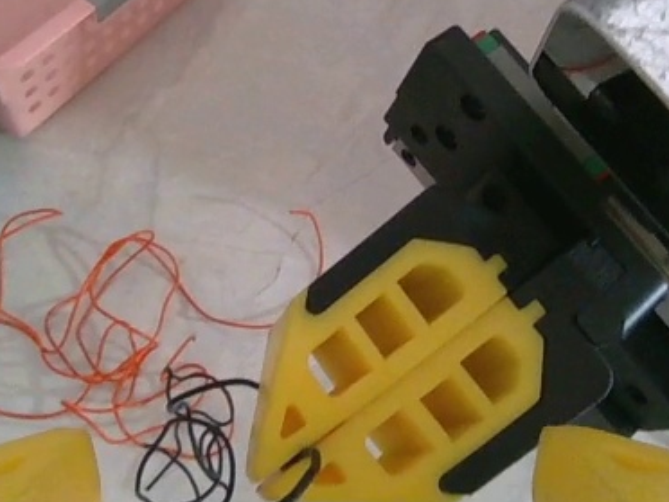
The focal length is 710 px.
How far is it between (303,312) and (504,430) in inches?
1.76

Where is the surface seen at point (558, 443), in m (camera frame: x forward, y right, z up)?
(0.089, 0.027, -0.023)

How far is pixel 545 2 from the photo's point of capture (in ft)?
1.70

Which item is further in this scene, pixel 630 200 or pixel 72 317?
pixel 72 317

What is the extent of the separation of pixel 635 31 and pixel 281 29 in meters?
0.40

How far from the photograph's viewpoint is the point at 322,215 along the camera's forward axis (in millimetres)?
420

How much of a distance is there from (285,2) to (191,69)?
8.6 cm

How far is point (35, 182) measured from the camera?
391 mm

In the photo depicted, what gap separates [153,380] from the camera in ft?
1.20

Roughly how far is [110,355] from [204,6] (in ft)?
0.78

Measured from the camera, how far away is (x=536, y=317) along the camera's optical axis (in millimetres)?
139

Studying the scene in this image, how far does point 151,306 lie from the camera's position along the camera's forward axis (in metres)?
0.38

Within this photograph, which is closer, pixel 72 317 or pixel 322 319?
pixel 322 319

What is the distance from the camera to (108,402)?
0.36 m

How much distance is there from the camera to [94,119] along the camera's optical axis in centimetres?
41.3

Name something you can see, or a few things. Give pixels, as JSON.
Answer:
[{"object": "short black cable", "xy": [186, 456]}, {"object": "orange-red cable", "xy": [89, 324]}]

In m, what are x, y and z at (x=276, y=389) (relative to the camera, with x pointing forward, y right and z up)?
(0.140, -0.012, -0.027)

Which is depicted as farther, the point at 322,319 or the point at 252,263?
the point at 252,263
